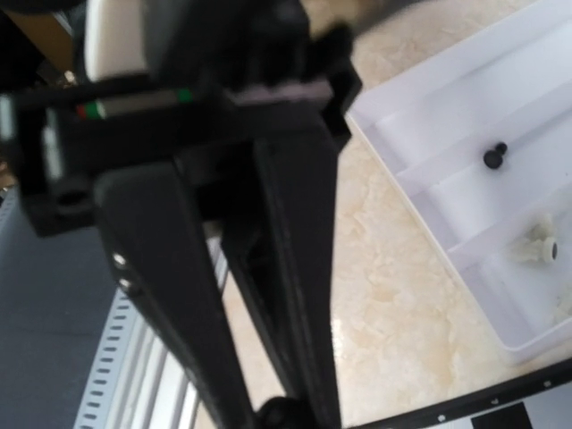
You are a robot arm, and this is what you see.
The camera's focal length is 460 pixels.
Does the surface at (332,38) appear deeper in the image than the surface at (121,149)?
1: No
2: Yes
=> 1
What distance is the surface at (287,35) from the camera at?
1: 6.6 centimetres
2: 3.2 centimetres
=> 1
How far back from the lens is the surface at (563,141)?
1: 32.4 centimetres
2: 20.6 centimetres
=> 1
What distance separates the surface at (287,35) from the surface at (112,66)?
1: 7.7 centimetres
2: 5.5 centimetres
=> 2
Does the surface at (112,66) fall at a range of less than 25 centimetres from the camera?
1: No
2: Yes
=> 2
What depth does the camera see the surface at (120,311) at?
1: 43.0 centimetres
2: 357.6 centimetres
3: 87.2 centimetres
4: 176.6 centimetres
=> 1
How far apart, point to point, are the surface at (563,141) and the surface at (561,89)?
1: 4.4 centimetres
2: 24.0 centimetres
3: 13.7 centimetres
4: 7.8 centimetres
=> 1
depth of the surface at (561,89)
1: 33.0 centimetres
2: 57.8 centimetres
=> 1
